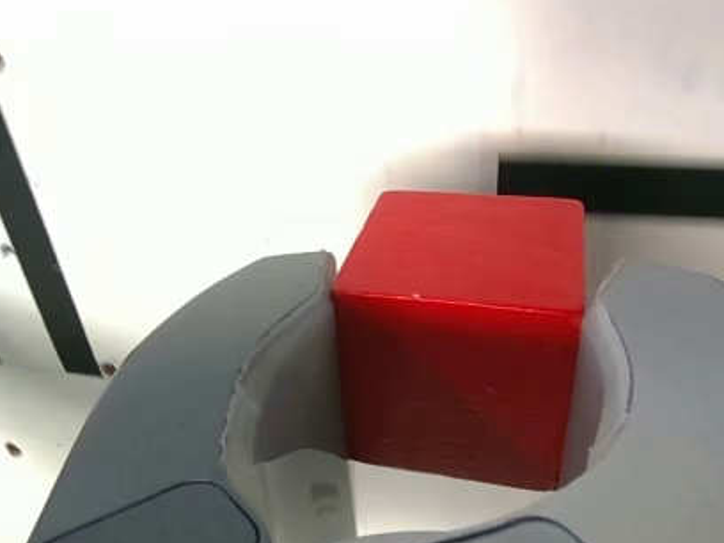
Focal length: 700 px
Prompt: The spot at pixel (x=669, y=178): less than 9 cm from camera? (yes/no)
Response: no

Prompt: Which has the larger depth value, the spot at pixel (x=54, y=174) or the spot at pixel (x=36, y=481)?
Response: the spot at pixel (x=36, y=481)

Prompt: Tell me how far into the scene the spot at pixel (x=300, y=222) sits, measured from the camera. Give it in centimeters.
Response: 23.7 cm

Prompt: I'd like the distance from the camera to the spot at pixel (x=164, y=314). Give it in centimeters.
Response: 27.5 cm

